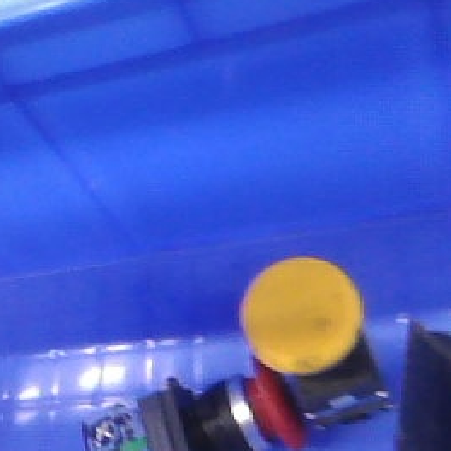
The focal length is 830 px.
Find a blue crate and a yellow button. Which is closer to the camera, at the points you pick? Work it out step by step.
Blue crate: at (19, 195), depth ≈ 34.2 cm
Yellow button: at (299, 306), depth ≈ 26.3 cm
Comparison: 26.3 < 34.2
Closer to the camera: yellow button
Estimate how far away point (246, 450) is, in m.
0.306
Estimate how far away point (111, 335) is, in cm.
36.7
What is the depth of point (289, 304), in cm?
26.4
